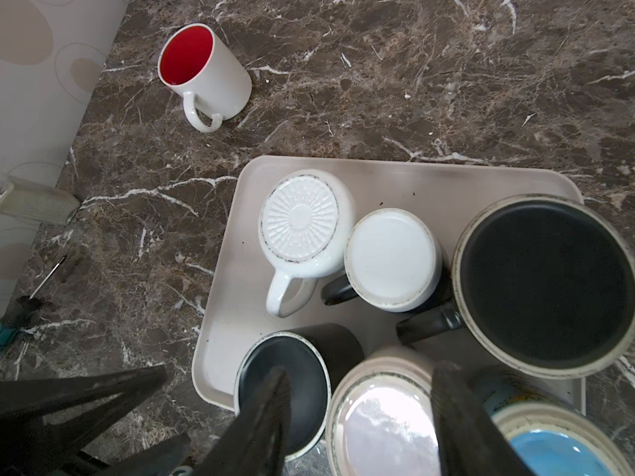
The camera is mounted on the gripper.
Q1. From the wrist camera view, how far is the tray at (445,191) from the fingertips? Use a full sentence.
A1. The tray is located 0.252 m from the end effector's fingertips.

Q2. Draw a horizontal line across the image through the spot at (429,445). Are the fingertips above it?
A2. Yes.

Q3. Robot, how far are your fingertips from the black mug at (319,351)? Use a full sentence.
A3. The distance separating the black mug at (319,351) from the fingertips is 0.136 m.

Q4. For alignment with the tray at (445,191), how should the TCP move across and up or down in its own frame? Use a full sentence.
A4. It's 0.094 m right and 0.037 m down in the gripper's frame.

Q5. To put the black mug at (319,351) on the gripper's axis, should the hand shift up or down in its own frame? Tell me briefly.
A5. The gripper should go down.

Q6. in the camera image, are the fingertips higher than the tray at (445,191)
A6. No.

